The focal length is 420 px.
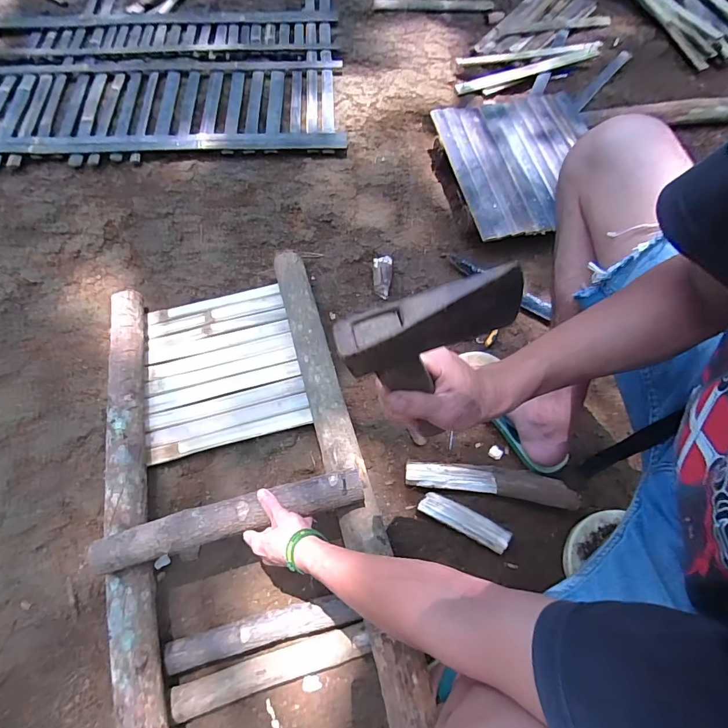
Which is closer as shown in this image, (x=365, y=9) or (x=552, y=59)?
(x=552, y=59)

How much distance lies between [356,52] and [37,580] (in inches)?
60.16

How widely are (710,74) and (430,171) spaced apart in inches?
34.55

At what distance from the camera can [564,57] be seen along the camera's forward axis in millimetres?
1256

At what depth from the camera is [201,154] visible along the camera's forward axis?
3.562 ft

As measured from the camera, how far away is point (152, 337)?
84.5 centimetres

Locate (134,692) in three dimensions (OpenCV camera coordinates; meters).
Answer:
(-0.306, 0.438, 0.506)

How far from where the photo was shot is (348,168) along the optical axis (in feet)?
3.585

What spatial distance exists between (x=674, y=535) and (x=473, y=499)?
1.151ft

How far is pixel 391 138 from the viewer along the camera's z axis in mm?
1139

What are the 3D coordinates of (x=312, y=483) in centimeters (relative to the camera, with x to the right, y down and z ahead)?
(-7.8, 18.0, 60.5)

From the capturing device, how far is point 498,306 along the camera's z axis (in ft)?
0.917

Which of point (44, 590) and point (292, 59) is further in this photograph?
point (292, 59)

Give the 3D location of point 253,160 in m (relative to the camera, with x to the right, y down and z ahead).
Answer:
(-0.287, -0.515, 1.088)

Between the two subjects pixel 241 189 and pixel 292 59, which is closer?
pixel 241 189

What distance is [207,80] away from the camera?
4.082 ft

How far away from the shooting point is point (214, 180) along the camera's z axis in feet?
3.502

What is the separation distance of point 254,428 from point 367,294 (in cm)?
38.5

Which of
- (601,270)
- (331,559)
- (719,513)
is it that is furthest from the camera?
(601,270)

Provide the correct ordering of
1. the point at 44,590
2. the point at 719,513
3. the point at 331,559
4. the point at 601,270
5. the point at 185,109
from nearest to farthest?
the point at 719,513
the point at 331,559
the point at 601,270
the point at 44,590
the point at 185,109

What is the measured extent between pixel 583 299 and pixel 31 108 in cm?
147.3

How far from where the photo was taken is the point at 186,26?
1326mm

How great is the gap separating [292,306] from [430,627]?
2.028 ft
